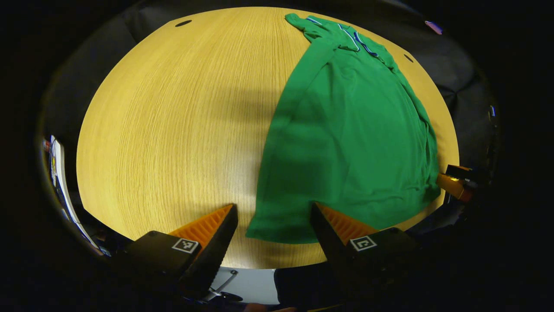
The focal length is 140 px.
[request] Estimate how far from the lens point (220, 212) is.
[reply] Depth: 10.5 centimeters.
